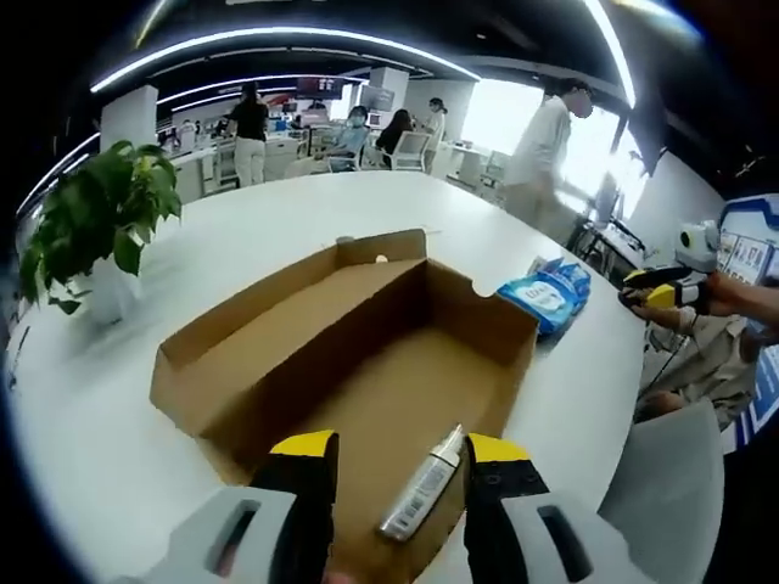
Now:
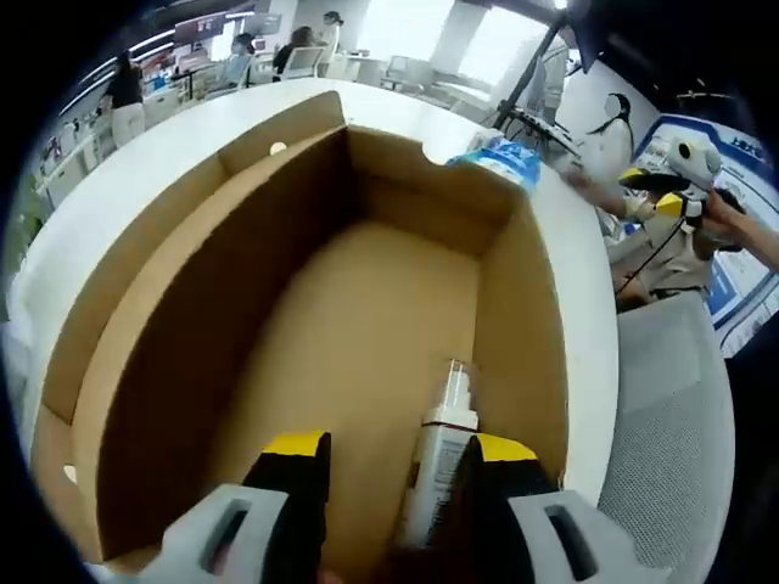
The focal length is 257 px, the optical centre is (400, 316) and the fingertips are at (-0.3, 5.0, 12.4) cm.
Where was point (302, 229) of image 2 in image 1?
[386, 325]
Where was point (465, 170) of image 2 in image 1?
[499, 302]
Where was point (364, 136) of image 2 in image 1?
[436, 269]
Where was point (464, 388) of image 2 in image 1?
[459, 441]
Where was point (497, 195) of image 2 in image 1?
[519, 321]
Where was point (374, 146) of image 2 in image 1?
[442, 277]
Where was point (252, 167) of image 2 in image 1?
[360, 267]
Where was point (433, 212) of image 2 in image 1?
[476, 328]
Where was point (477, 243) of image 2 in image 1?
[504, 354]
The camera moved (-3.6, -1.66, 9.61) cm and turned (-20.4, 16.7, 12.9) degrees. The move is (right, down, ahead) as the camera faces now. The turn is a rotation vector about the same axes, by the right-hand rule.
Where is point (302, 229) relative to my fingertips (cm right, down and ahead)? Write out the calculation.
Same point in image 1: (386, 325)
Lens distortion: too large to triangulate
Depth by eye: about 15.9 cm
Right of the camera: about -6.7 cm
Down from the camera: about -6.0 cm
Offset = (right, down, depth) - fingertips = (-6.7, -6.0, 15.9) - (-0.3, 5.0, 12.4) = (-6.4, -11.0, 3.5) cm
Would the fingertips close on that exact spot? no
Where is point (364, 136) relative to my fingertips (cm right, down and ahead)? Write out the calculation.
Same point in image 1: (436, 269)
Lens distortion: too large to triangulate
Depth by eye: about 15.6 cm
Right of the camera: about -2.7 cm
Down from the camera: about -13.4 cm
Offset = (right, down, depth) - fingertips = (-2.7, -13.4, 15.6) - (-0.3, 5.0, 12.4) = (-2.4, -18.4, 3.2) cm
Would the fingertips close on that exact spot? no
